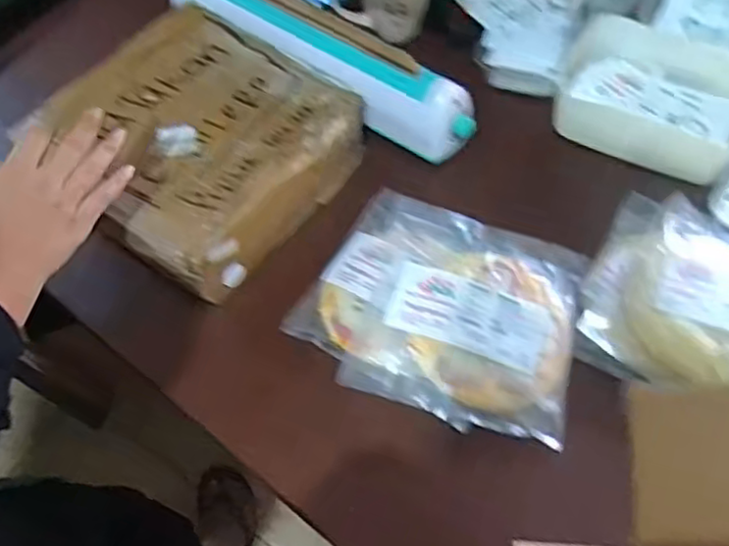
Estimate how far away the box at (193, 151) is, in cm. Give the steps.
Opposite edges: (126, 246), (311, 72)
Actual span ~ 27.0 cm
Span in pixels = sqrt((311 - 126)**2 + (246 - 72)**2) = 254 px
Focal length ~ 660 px
Depth = focal length * actual span / span in pixels = 660 * 27.0 / 254 = 70.2 cm
